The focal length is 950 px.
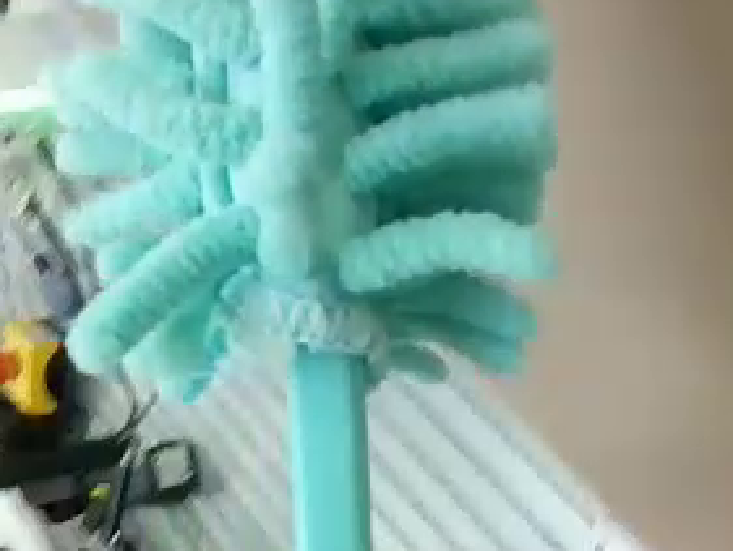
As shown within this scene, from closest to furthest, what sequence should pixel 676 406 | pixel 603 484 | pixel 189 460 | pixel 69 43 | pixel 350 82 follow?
pixel 350 82, pixel 676 406, pixel 603 484, pixel 189 460, pixel 69 43

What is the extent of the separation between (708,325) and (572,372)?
59 mm

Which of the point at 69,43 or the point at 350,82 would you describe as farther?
the point at 69,43

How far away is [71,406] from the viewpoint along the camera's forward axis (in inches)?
36.80

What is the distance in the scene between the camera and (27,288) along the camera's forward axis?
3.283 ft

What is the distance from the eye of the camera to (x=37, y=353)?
910 millimetres

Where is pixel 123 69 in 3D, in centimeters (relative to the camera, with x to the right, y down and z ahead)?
(-3.1, -2.8, 11.9)

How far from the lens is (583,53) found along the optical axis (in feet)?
1.036

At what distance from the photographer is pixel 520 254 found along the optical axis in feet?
0.348

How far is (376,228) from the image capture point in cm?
11.0

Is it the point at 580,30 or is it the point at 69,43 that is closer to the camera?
the point at 580,30

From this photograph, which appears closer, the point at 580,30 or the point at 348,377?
the point at 348,377

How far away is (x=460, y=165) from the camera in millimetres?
113

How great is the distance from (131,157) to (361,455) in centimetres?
5.0

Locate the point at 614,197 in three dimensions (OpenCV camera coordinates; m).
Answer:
(0.084, -0.028, 0.312)

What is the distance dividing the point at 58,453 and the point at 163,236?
559 mm

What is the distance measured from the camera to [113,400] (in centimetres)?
87.7

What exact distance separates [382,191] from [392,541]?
545 mm

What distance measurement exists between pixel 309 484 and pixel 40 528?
83.0cm

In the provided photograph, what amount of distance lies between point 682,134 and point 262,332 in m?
0.220

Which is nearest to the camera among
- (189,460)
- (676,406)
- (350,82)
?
(350,82)

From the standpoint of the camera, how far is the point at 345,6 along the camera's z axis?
0.347 feet

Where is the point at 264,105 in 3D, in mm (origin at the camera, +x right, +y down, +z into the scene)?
(-11, -19, 106)
